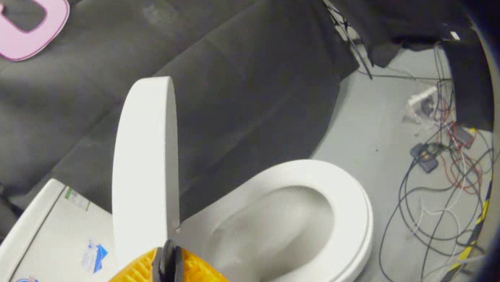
sensor-to-white tank at (51, 244) distance ... 231 millimetres
nearer the camera, pixel (340, 235) or pixel (266, 218) ... Pixel (340, 235)
sensor-to-pixel (60, 244) distance ... 247 millimetres
viewer distance to pixel (334, 198) ... 338 millimetres
direct distance the open bowl at (276, 230)–the white tank at (51, 244) ... 404 millimetres
the open bowl at (276, 230) depth ... 436 millimetres
